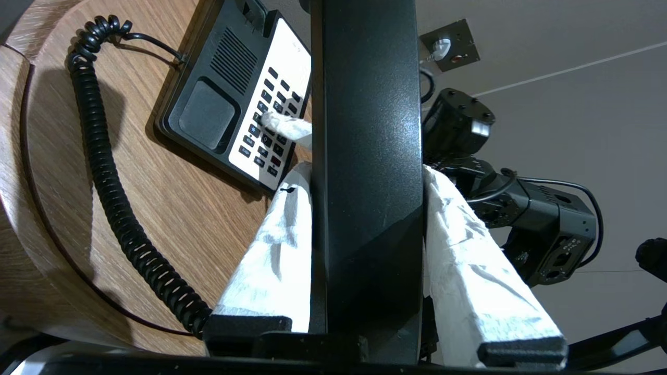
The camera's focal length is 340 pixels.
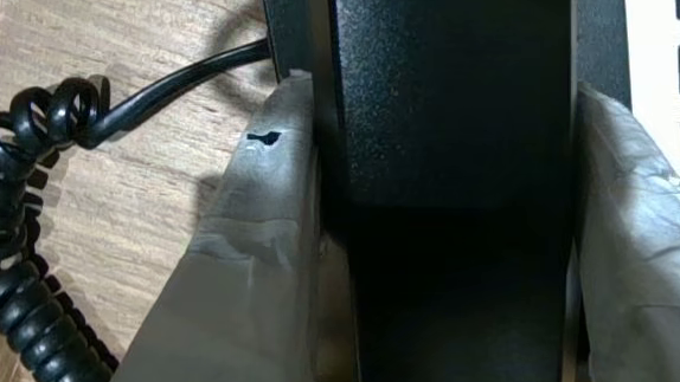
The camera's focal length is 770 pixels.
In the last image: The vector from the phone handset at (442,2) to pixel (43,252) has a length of 0.147 metres.
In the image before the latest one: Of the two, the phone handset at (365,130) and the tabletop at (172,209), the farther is the tabletop.
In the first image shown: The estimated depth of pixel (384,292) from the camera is 0.095 metres.
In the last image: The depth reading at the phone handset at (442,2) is 0.084 metres.
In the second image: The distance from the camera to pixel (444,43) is 0.086 metres.
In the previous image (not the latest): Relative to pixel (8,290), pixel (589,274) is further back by 0.518 metres.
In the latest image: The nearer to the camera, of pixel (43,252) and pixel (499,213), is pixel (499,213).
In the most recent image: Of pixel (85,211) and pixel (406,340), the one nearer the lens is pixel (406,340).
